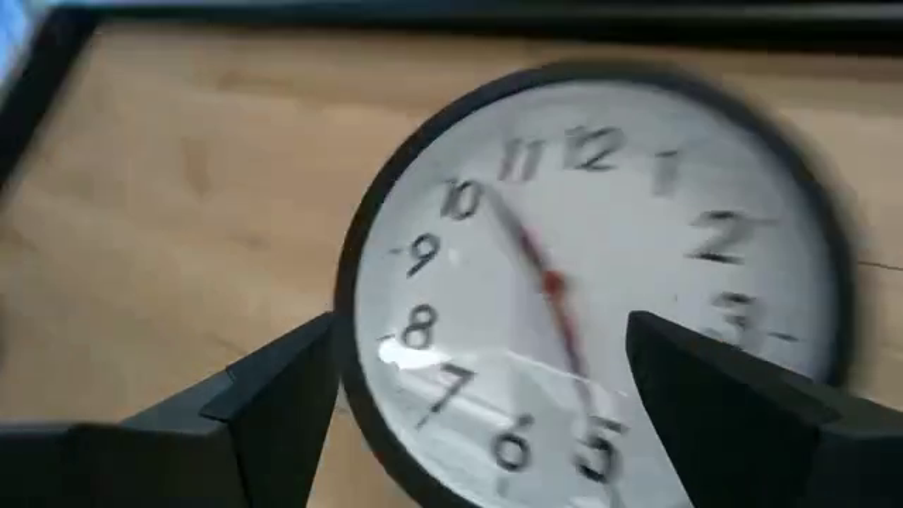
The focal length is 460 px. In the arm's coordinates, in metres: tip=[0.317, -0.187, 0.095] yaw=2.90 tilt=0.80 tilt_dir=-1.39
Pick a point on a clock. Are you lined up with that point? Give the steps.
Clock: pixel (593, 284)
Going straight down, the gripper lands at: (563, 372)
Error right in the image ≈ 0.016 m
Error up in the image ≈ 0.037 m
Image right, in the arm's axes = (cos(yaw), sin(yaw)) = (cos(2.90), sin(2.90)) = (-0.971, 0.239)
Image up, in the arm's axes = (-sin(yaw), cos(yaw)) = (-0.239, -0.971)
Move = error right × image right + error up × image up = 0.016 × (-0.971, 0.239) + 0.037 × (-0.239, -0.971) = (-0.024, -0.032) m
Target = tip + move = (0.317, -0.187) + (-0.024, -0.032) = (0.293, -0.219) m
Length of the move = √((-0.024)² + (-0.032)²) = 0.040 m
Lined up (within 0.02 m)? 0.040 ≥ 0.02, so no
